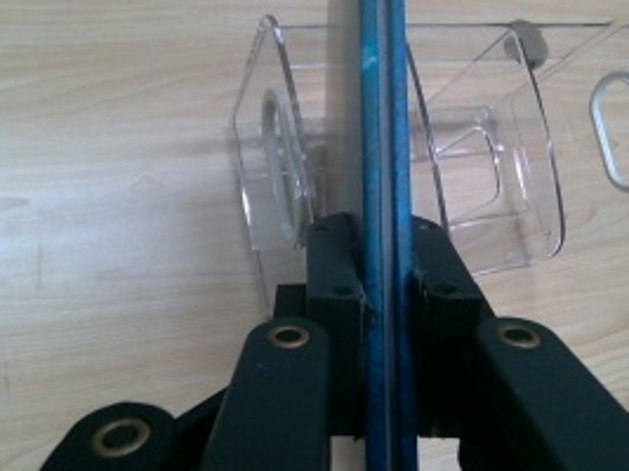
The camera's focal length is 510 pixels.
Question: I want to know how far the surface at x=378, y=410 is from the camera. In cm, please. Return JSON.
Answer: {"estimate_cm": 8.3}

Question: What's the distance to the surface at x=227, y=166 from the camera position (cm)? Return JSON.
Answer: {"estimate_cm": 37.2}

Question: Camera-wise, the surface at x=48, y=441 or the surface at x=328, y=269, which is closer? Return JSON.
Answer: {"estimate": "surface at x=328, y=269"}

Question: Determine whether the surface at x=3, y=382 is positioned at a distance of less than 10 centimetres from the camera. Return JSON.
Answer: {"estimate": false}

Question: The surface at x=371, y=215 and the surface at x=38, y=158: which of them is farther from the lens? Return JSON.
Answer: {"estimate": "surface at x=38, y=158"}

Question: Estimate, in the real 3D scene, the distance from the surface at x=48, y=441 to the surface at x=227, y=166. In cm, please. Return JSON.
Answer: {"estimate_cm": 21.2}

